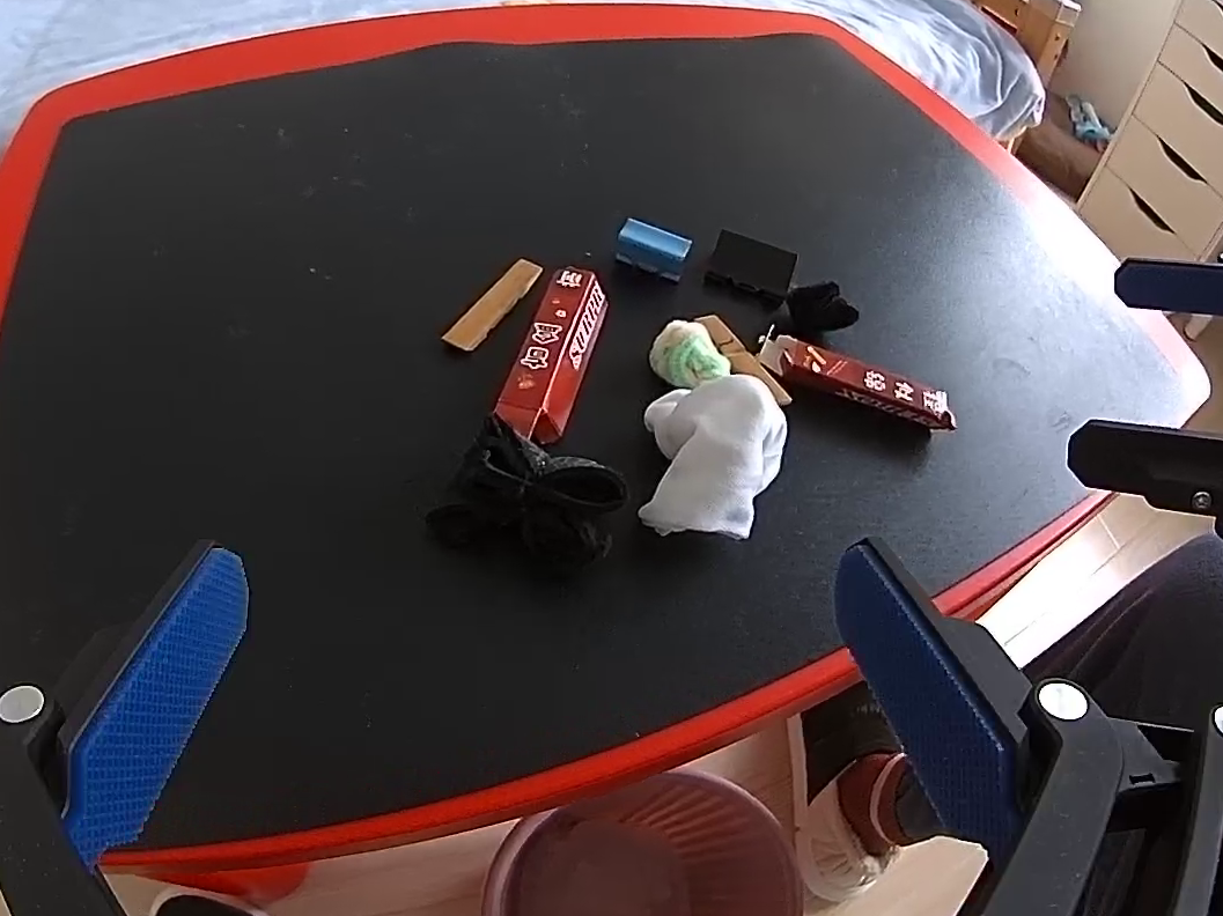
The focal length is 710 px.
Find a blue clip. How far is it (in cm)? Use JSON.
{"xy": [655, 245], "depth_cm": 31.3}
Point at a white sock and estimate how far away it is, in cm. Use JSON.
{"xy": [713, 457], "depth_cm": 21.4}
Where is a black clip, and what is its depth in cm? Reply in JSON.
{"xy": [750, 263], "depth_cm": 32.4}
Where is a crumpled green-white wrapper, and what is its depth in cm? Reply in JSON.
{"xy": [690, 355], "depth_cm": 27.4}
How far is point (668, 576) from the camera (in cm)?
22.9
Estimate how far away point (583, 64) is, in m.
0.47
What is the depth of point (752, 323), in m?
0.31
